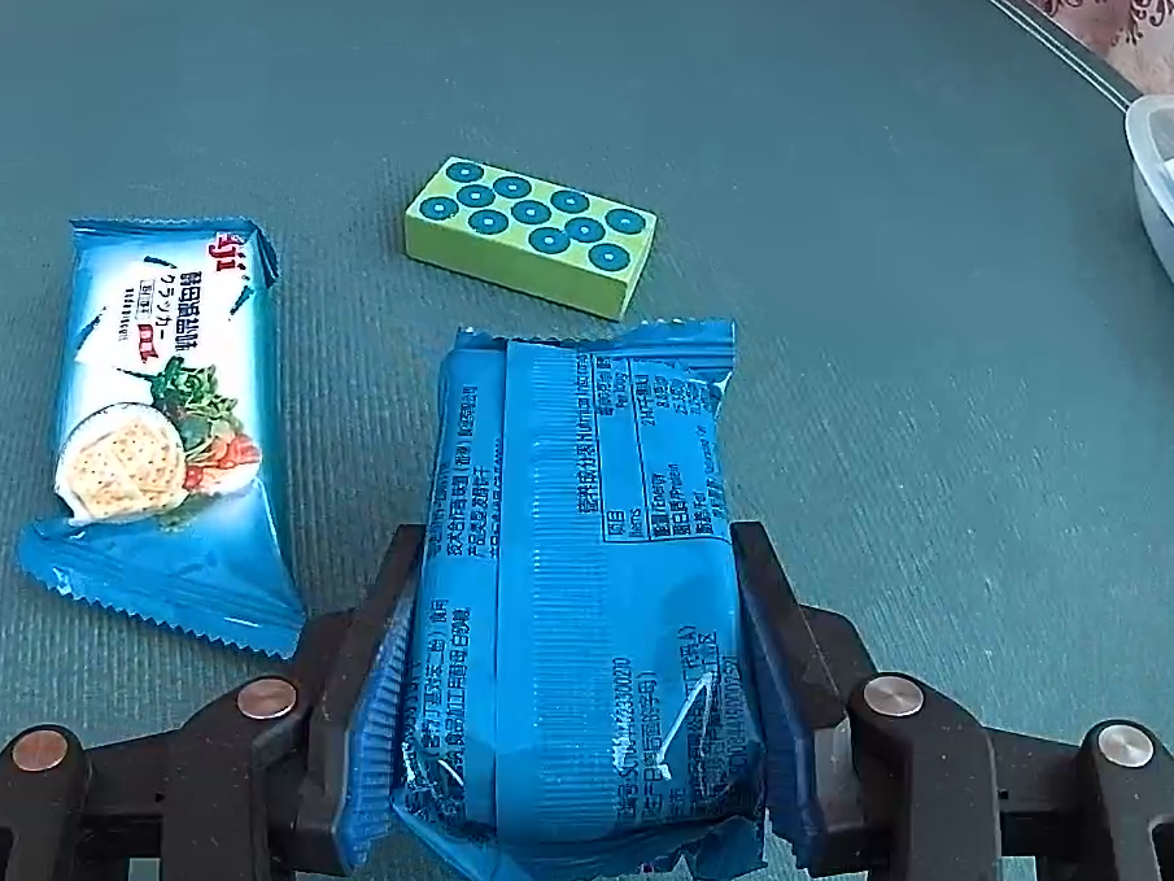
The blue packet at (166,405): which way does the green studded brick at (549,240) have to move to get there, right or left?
left
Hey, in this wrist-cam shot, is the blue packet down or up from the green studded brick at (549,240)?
down
